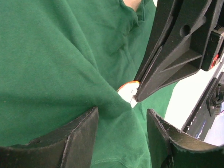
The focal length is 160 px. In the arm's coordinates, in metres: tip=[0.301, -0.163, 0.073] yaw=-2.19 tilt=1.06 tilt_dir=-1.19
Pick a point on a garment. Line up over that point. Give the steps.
Garment: at (39, 59)
Going straight down, the gripper lands at: (101, 106)
Offset right in the image ~ -0.058 m
Offset up in the image ~ 0.048 m
Image right, in the arm's axes = (cos(yaw), sin(yaw)) = (cos(-2.19), sin(-2.19)) = (-0.580, -0.814)
Image up, in the arm's axes = (-sin(yaw), cos(yaw)) = (0.814, -0.580)
Move = offset right * image right + offset up * image up = -0.058 * (-0.580, -0.814) + 0.048 * (0.814, -0.580) = (0.073, 0.019) m
Goal = tip + move = (0.301, -0.163) + (0.073, 0.019) = (0.374, -0.144) m
Length of the move = sqrt(0.073**2 + 0.019**2) = 0.075 m
Already lined up (within 0.02 m)? 0.075 >= 0.02, so no
